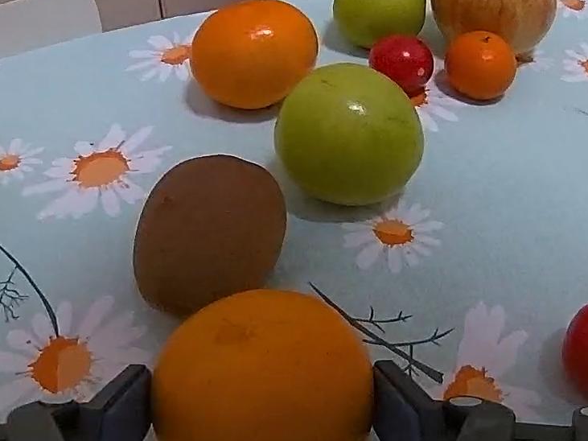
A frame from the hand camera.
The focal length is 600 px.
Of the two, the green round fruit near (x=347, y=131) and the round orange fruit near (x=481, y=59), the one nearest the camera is the green round fruit.
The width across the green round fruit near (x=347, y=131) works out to 53 mm.
